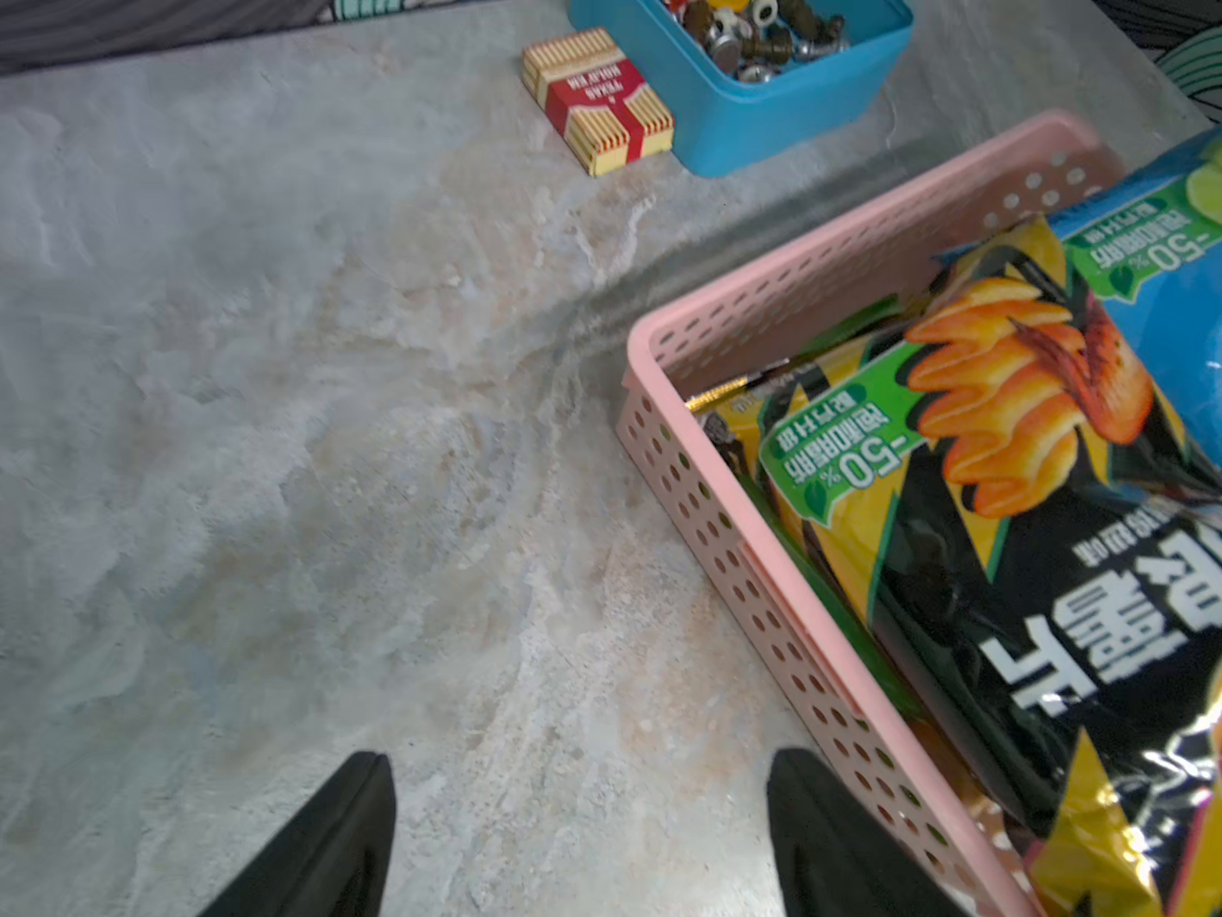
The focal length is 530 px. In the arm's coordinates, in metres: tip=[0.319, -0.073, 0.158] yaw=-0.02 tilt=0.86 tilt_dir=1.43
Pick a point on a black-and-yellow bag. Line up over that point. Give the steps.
Black-and-yellow bag: pixel (1057, 570)
Where the gripper would land: (535, 732)
Offset right in the image ≈ 0.161 m
Offset up in the image ≈ 0.048 m
Image right, in the arm's axes = (cos(yaw), sin(yaw)) = (cos(-0.02), sin(-0.02)) = (1.000, -0.020)
Image up, in the arm's axes = (-sin(yaw), cos(yaw)) = (0.020, 1.000)
Move = offset right * image right + offset up * image up = 0.161 * (1.000, -0.020) + 0.048 * (0.020, 1.000) = (0.162, 0.045) m
New position = tip + move = (0.319, -0.073) + (0.162, 0.045) = (0.481, -0.028) m
Length of the move = sqrt(0.162^2 + 0.045^2) = 0.168 m
Already lined up (within 0.02 m)? 0.168 >= 0.02, so no
